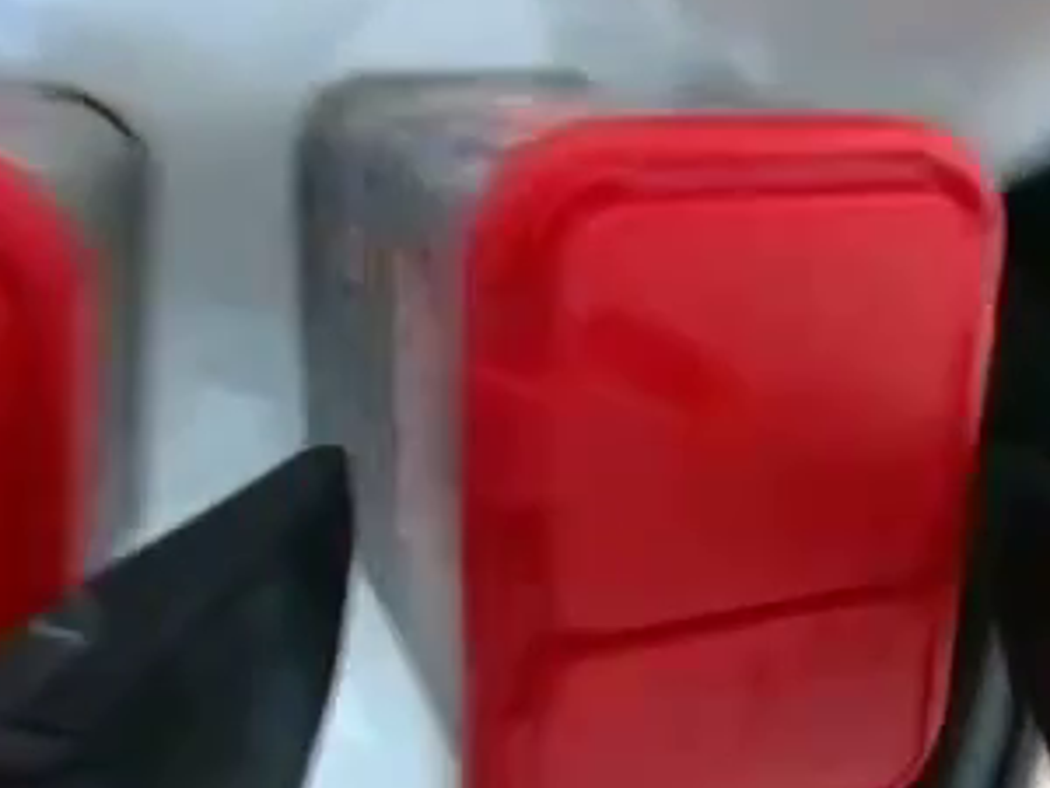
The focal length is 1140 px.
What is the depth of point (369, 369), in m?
0.117
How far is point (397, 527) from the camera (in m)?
0.108
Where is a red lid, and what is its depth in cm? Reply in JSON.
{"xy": [733, 281], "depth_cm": 9.1}
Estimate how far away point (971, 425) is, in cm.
10.0
